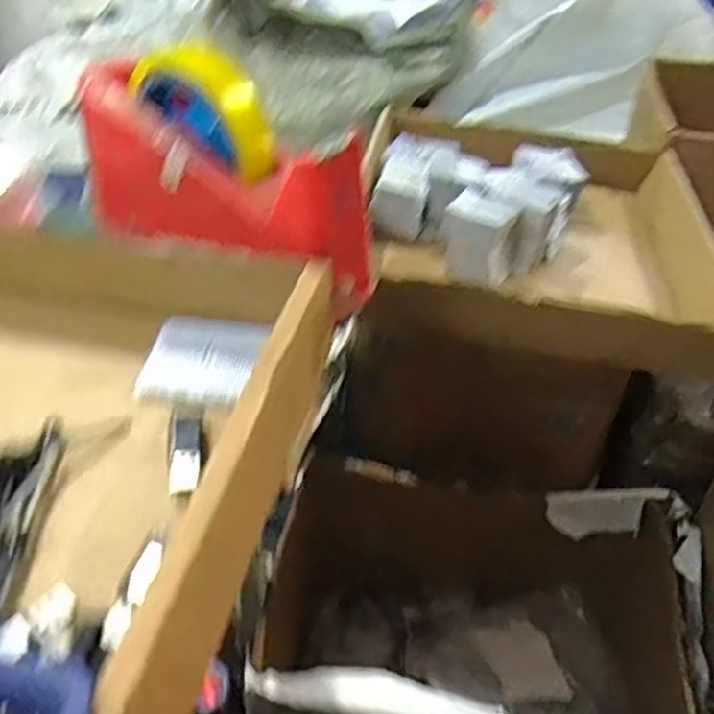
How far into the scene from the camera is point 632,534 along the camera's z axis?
2.679ft

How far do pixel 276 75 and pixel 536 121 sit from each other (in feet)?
1.489

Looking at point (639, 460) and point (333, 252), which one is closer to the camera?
point (333, 252)

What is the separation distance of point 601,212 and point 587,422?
10.10 inches

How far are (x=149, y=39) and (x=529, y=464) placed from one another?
3.167 ft

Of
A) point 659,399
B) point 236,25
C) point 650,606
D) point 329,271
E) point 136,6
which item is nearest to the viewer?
point 329,271

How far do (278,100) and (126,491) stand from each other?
100.9cm

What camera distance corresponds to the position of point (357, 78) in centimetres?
118.7

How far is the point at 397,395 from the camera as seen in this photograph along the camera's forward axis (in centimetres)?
81.4

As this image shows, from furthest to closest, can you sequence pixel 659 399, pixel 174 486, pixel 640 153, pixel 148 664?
pixel 640 153, pixel 659 399, pixel 174 486, pixel 148 664

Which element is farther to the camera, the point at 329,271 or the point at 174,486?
the point at 329,271

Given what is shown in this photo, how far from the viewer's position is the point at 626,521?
807 mm

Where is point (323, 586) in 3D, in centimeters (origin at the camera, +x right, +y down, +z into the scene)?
(-4.7, 32.5, 99.2)

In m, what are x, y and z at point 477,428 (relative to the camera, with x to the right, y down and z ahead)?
(0.141, 0.084, 0.822)

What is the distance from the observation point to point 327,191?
35.7 centimetres

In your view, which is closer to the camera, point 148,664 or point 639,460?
point 148,664

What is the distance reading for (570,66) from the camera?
4.534 ft

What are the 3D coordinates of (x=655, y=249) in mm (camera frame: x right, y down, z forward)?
(323, -117, 759)

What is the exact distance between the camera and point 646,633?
0.797 metres

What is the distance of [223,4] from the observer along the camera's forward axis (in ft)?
4.056

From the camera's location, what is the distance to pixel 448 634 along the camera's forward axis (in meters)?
0.918

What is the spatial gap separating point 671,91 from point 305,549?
0.890 meters

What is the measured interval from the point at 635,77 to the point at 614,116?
0.083m
